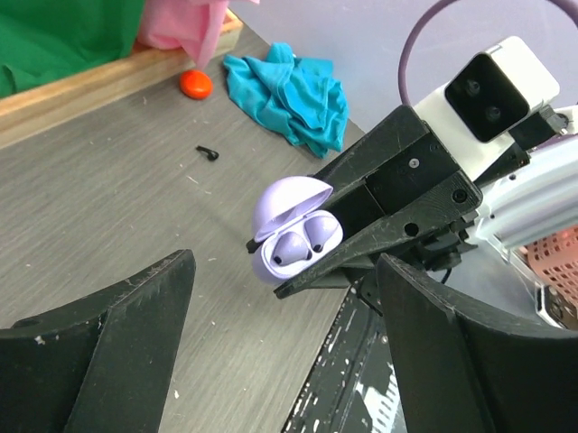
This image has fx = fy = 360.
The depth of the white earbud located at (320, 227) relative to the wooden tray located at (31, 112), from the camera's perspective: closer.
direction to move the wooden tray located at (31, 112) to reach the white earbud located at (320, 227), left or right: right
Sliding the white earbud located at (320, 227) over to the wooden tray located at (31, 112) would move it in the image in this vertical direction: up.
